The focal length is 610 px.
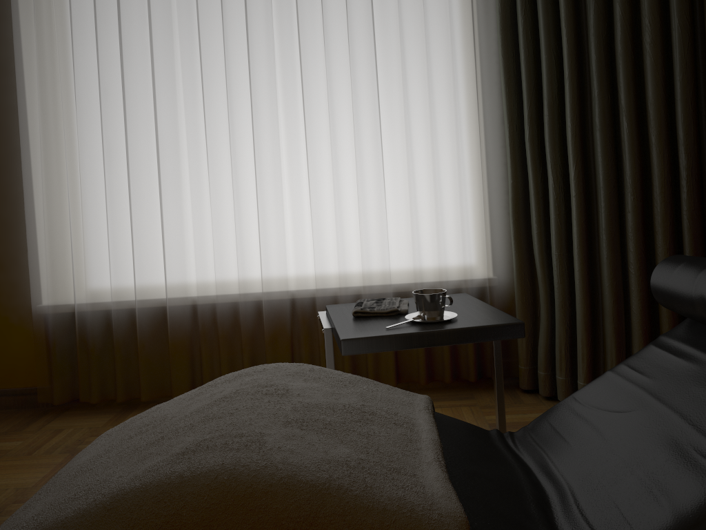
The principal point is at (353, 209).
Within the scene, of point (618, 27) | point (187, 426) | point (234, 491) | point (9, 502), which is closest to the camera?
point (234, 491)

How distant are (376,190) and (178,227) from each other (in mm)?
884

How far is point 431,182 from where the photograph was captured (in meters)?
2.67

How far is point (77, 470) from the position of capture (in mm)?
1133

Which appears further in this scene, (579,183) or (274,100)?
(274,100)

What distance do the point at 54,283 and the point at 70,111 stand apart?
2.51 feet

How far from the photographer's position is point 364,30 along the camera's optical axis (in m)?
2.66

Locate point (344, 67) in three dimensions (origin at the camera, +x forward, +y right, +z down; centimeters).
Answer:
(268, -4, -63)

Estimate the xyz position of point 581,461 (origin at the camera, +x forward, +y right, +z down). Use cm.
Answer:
(115, 43, 47)

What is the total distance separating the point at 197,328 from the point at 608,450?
6.56 ft

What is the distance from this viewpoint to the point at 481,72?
2631 mm

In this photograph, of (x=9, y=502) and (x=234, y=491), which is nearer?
(x=234, y=491)

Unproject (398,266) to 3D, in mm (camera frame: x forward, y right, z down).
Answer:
(2706, 204, 248)

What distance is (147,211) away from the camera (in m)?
2.71

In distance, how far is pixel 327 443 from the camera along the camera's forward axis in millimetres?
1002

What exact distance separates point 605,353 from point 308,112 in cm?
154

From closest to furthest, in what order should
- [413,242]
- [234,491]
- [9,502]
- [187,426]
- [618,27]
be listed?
[234,491] → [187,426] → [9,502] → [618,27] → [413,242]

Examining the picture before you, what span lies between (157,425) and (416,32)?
6.59 ft

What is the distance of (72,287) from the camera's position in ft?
9.07

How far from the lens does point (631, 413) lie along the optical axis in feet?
3.90

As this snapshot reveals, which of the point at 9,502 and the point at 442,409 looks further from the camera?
the point at 442,409

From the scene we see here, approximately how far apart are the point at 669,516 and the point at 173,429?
0.81 metres

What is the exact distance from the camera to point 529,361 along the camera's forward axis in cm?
257
